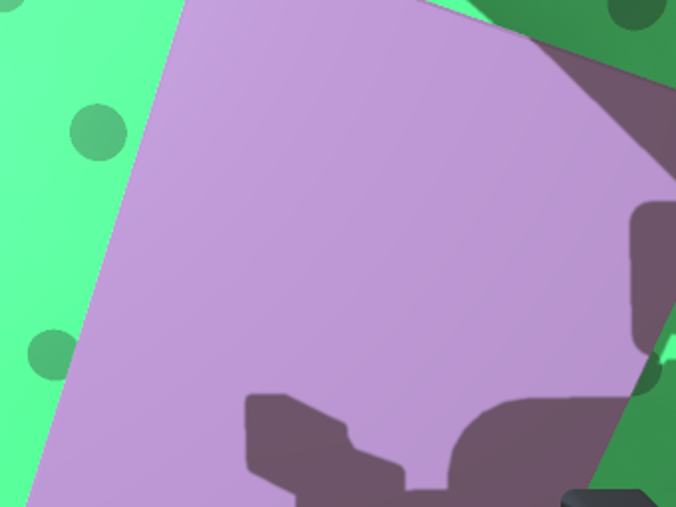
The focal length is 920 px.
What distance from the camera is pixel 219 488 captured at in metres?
0.21

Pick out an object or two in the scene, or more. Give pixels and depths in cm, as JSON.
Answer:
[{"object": "box", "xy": [340, 376], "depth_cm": 20.3}]

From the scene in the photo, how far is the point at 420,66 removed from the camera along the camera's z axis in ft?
0.62

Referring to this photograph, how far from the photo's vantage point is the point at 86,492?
0.20m

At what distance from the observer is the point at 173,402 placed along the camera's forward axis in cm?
20.0
